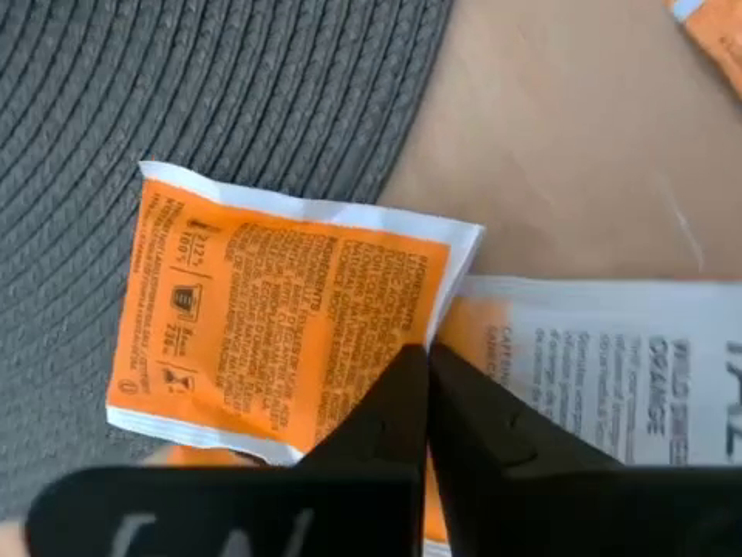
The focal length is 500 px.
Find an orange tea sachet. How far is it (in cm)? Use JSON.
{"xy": [269, 316], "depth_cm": 10.8}
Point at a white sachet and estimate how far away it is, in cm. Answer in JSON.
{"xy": [656, 379], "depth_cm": 10.2}
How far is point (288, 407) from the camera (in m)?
0.109
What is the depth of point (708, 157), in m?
0.100
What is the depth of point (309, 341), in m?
0.107
